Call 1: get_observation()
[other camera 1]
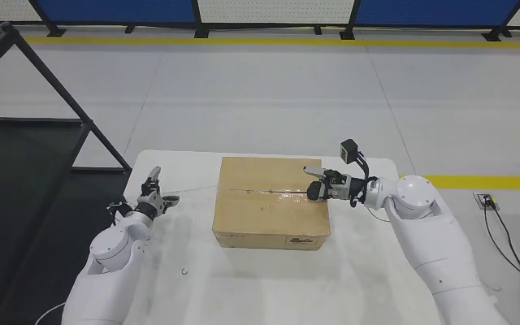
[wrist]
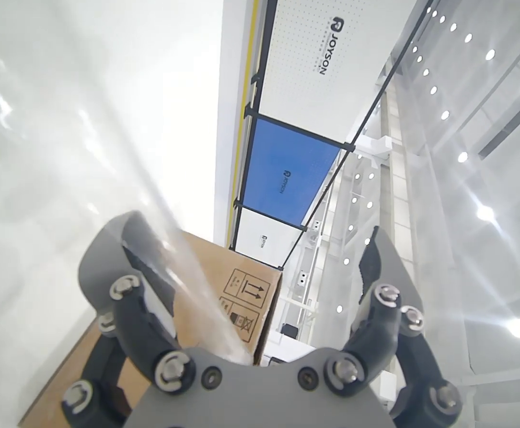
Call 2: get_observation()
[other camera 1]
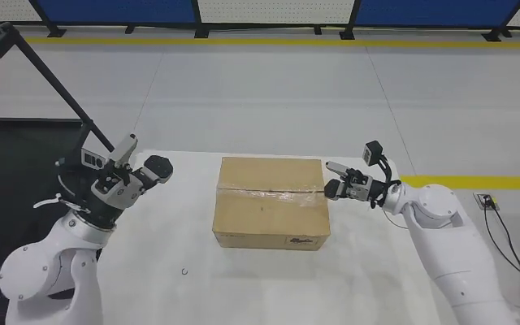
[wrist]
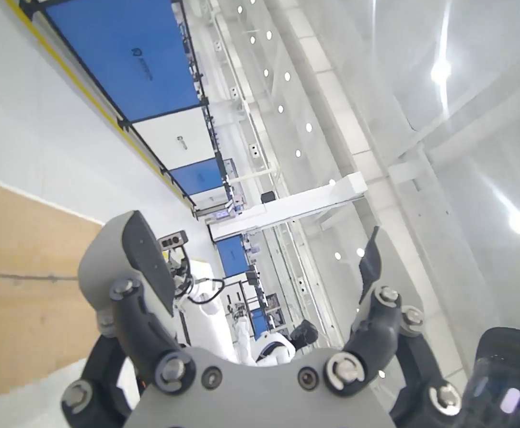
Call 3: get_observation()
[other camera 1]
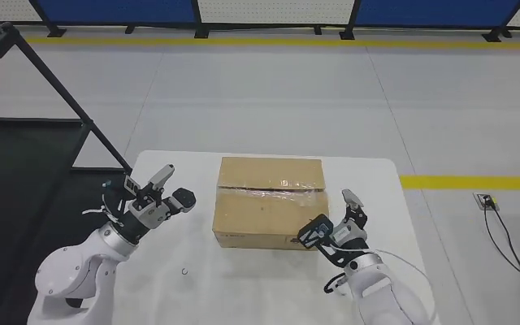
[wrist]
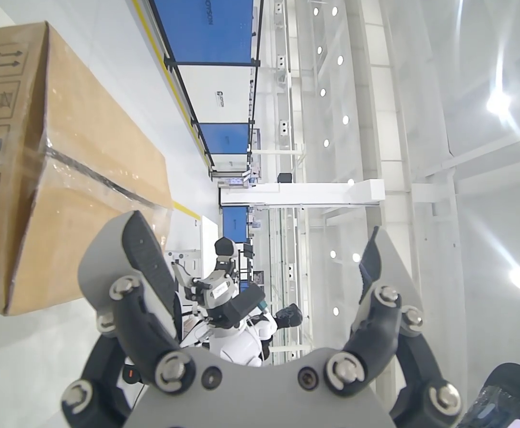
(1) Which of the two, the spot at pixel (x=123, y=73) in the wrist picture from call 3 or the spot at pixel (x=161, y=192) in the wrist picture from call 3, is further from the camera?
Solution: The spot at pixel (x=123, y=73) in the wrist picture from call 3
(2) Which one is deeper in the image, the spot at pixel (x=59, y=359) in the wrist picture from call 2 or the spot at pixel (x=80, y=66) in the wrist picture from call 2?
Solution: The spot at pixel (x=80, y=66) in the wrist picture from call 2
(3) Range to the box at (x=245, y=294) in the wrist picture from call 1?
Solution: Approx. 265 millimeters
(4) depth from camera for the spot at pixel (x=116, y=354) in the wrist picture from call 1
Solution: Approx. 76 millimeters
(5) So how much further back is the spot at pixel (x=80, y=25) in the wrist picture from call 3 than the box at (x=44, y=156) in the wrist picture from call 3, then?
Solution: Approx. 1109 millimeters
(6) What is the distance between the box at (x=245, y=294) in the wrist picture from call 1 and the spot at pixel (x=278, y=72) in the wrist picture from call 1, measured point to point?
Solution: Approx. 2230 millimeters
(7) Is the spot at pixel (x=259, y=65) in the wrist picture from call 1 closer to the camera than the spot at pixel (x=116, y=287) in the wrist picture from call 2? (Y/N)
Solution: N
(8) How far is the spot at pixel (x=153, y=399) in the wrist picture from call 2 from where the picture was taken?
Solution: Approx. 55 millimeters
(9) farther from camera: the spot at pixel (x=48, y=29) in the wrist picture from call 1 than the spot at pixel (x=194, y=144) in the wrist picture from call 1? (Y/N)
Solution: N
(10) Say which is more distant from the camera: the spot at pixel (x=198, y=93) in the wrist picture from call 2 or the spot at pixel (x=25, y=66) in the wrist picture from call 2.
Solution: The spot at pixel (x=198, y=93) in the wrist picture from call 2
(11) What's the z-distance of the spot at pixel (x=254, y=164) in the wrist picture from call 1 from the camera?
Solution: Approx. 2862 millimeters
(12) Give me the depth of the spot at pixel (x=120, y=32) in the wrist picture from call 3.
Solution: Approx. 1727 millimeters
